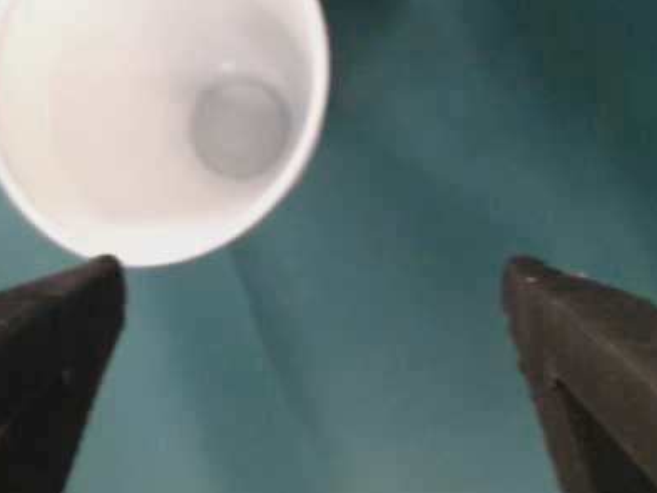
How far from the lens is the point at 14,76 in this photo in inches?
9.69

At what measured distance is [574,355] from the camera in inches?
3.77

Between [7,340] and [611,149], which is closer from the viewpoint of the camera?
[7,340]

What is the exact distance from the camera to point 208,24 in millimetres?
279

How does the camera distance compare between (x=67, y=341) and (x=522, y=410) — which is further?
(x=522, y=410)

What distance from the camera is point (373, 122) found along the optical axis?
0.295m

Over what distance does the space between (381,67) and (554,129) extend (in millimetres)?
51

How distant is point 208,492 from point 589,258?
125mm

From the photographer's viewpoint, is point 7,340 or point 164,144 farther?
point 164,144

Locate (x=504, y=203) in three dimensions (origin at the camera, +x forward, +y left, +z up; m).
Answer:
(0.286, -0.048, 0.012)

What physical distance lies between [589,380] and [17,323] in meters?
0.051

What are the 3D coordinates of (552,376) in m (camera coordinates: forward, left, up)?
(0.108, -0.023, -0.014)

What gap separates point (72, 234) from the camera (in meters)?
0.230

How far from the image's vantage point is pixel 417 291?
0.288 m

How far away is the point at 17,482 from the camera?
0.103m

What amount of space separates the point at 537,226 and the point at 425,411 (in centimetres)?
5.9

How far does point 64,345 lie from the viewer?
0.105m

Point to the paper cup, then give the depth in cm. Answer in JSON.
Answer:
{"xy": [149, 71], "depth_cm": 28.2}
